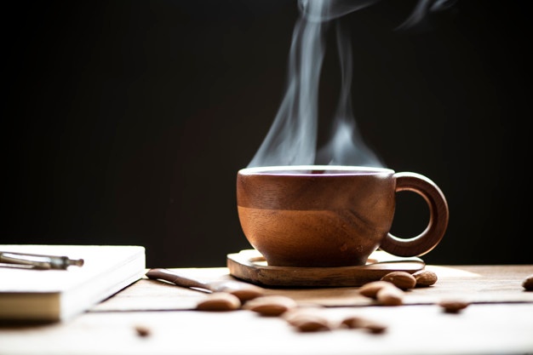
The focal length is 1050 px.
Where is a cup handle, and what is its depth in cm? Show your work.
Location: (434, 217)
Opposite edges: (413, 255), (426, 178)
Size in the image = sqrt((426 - 413)**2 + (255 - 178)**2) = 78 px
Physical size ~ 4.5 cm
Distance = focal length * physical size / size in the image = 1050 * 4.5 / 78 = 60.6 cm
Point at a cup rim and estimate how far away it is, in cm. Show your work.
Location: (308, 168)
Opposite edges: (238, 170), (393, 170)
Size in the image = 393 - 238 = 155 px
Physical size ~ 9.3 cm
Distance = focal length * physical size / size in the image = 1050 * 9.3 / 155 = 63.0 cm
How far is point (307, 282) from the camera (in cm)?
56.8
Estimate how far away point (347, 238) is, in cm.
56.7
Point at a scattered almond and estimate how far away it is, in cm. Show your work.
Location: (271, 305)
Opposite edges: (243, 306), (296, 304)
Size in the image = sqrt((296 - 243)**2 + (306 - 304)**2) = 53 px
Physical size ~ 2.6 cm
Distance = focal length * physical size / size in the image = 1050 * 2.6 / 53 = 51.5 cm
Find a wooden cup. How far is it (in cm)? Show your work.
Location: (332, 213)
Opposite edges: (238, 211), (448, 216)
Size in the image = sqrt((448 - 238)**2 + (216 - 211)**2) = 210 px
Physical size ~ 11.3 cm
Distance = focal length * physical size / size in the image = 1050 * 11.3 / 210 = 56.5 cm
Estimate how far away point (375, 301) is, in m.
0.537
